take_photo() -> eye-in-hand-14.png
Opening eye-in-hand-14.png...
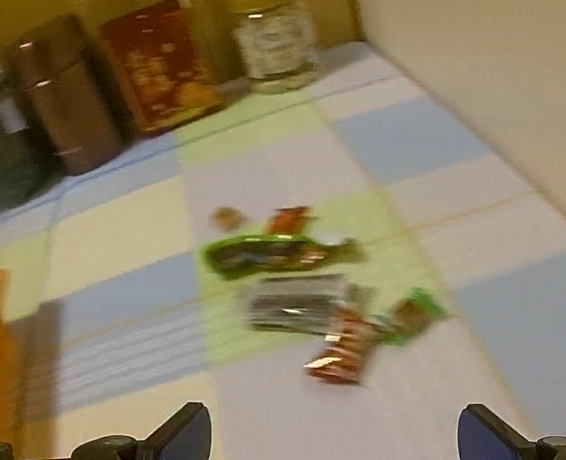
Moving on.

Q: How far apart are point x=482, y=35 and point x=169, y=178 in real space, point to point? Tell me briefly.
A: I'd say 0.366 meters.
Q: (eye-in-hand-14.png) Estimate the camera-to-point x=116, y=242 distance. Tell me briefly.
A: It's roughly 0.555 meters from the lens.
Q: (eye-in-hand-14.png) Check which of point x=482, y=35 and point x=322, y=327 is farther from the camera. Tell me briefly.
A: It would be point x=482, y=35.
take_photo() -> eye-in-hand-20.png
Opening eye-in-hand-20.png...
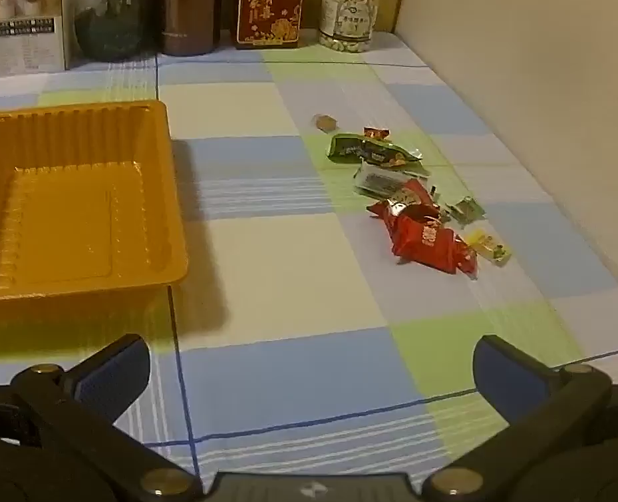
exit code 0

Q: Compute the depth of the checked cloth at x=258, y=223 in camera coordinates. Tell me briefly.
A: 0.484 meters from the camera.
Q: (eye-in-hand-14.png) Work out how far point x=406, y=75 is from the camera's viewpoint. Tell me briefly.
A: It's about 0.678 meters away.
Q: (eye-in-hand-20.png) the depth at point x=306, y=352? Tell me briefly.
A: Maybe 0.385 meters.
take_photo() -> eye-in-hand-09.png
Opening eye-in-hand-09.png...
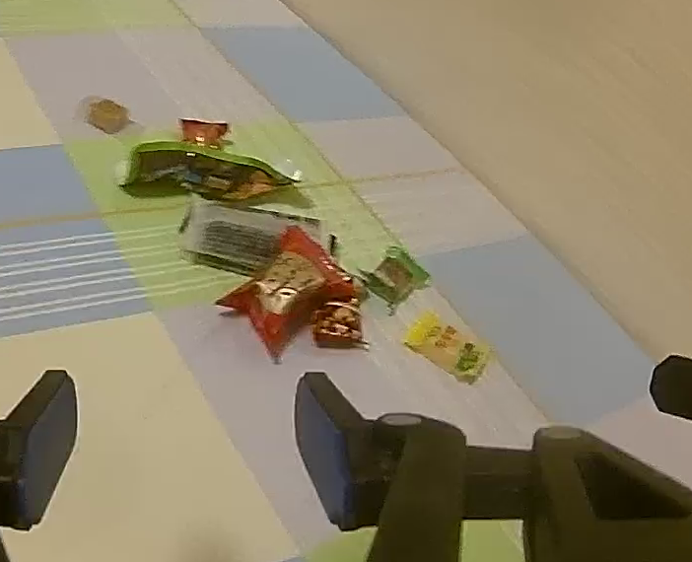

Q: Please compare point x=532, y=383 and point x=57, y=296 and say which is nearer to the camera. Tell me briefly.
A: Point x=57, y=296 is closer to the camera.
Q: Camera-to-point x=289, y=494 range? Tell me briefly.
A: That's 0.319 meters.
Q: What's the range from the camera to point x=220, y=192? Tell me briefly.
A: I'd estimate 0.439 meters.
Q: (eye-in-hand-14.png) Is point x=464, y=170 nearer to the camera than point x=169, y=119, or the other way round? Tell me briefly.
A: Should be point x=464, y=170.
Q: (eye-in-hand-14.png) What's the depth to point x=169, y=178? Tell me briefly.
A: Somewhere near 0.624 meters.
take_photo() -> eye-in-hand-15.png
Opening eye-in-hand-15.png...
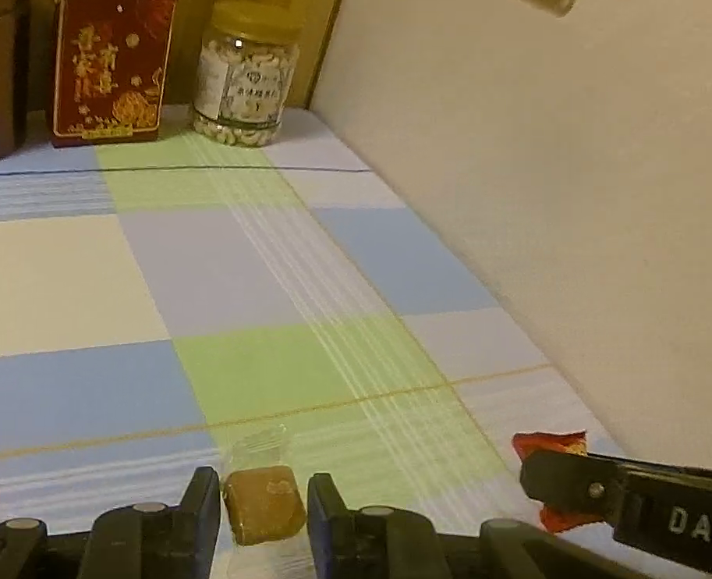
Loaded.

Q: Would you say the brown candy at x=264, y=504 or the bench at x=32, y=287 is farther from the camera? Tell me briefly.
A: The farther one is the bench.
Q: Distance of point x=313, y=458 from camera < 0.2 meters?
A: no
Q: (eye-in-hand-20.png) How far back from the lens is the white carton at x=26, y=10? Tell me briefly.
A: It's roughly 0.572 meters from the lens.
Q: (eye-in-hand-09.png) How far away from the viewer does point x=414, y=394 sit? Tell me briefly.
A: Point x=414, y=394 sits about 0.388 meters away.
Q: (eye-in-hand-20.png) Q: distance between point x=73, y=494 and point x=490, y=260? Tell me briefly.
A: 0.479 meters
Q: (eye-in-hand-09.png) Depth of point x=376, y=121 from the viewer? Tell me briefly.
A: Its depth is about 0.583 meters.
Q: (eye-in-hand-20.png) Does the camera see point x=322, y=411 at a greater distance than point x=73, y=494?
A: yes
